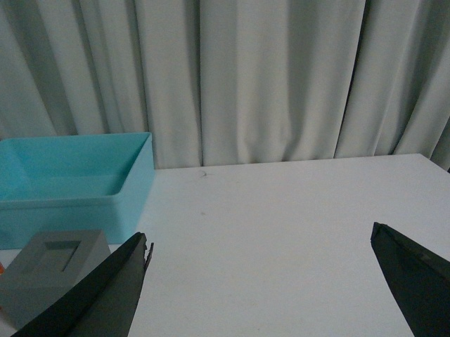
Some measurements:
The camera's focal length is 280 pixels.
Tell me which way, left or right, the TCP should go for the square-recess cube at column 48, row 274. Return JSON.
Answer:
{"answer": "left"}
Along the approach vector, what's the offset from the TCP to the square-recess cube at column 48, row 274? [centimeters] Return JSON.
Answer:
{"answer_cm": 13.7}
